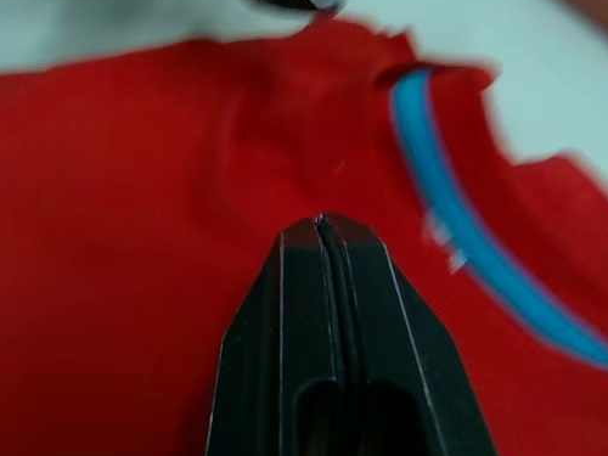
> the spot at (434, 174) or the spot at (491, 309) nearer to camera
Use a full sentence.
Depth-wise, of the spot at (434, 174) and the spot at (491, 309), the nearer is the spot at (491, 309).
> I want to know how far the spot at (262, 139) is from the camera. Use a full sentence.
Along the camera's viewing axis, the spot at (262, 139) is 6.1 inches out.
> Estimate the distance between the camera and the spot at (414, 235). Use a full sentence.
Measured from the camera, the spot at (414, 235) is 5.5 inches away.
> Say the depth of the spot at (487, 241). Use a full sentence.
From where the picture was taken, the spot at (487, 241) is about 5.5 inches away.
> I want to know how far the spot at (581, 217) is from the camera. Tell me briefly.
The depth of the spot at (581, 217) is 6.0 inches.
